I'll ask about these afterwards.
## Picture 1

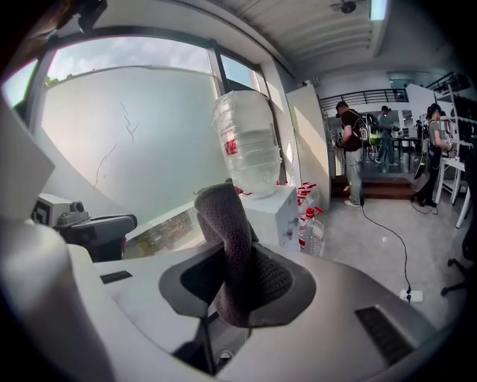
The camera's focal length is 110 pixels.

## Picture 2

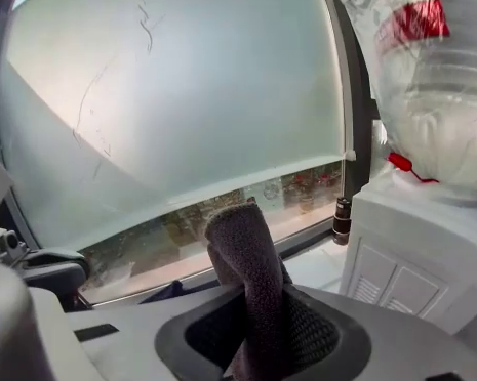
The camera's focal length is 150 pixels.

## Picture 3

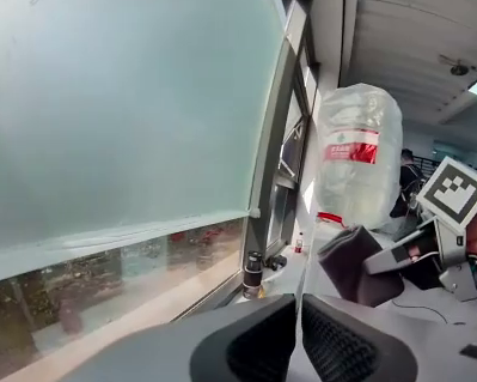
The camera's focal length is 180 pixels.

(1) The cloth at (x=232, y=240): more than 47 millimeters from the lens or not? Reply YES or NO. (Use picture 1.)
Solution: YES.
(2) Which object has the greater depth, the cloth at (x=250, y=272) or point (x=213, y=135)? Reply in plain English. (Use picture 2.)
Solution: Ranking the cloth at (x=250, y=272) and point (x=213, y=135) by depth, the farther comes out as point (x=213, y=135).
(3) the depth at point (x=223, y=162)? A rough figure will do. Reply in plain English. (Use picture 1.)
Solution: Looking through the camera, point (x=223, y=162) is about 1085 millimeters away.
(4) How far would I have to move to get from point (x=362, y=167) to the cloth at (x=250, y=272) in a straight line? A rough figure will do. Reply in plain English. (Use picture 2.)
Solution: The straight-line distance between point (x=362, y=167) and the cloth at (x=250, y=272) is 863 millimeters.
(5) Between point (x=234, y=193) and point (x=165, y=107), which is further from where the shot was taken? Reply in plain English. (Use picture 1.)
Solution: Comparing how far point (x=165, y=107) and point (x=234, y=193) are from the camera, the farther is point (x=165, y=107).
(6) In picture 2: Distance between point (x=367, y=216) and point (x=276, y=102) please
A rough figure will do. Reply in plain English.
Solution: In the real scene, point (x=367, y=216) and point (x=276, y=102) are separated by 556 millimeters, point to point.
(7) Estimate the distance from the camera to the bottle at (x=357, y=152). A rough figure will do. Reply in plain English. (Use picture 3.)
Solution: The bottle at (x=357, y=152) lies at roughly 432 millimeters from the camera.
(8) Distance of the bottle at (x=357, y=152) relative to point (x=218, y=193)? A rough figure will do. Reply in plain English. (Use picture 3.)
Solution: Going straight from point (x=218, y=193) to the bottle at (x=357, y=152) covers 572 millimeters.
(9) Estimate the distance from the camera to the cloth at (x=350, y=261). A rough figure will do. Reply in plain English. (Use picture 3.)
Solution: The cloth at (x=350, y=261) is at a depth of 204 millimeters.
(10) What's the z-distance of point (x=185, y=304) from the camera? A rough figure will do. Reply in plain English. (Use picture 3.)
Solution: Point (x=185, y=304) has a depth from the camera of 700 millimeters.
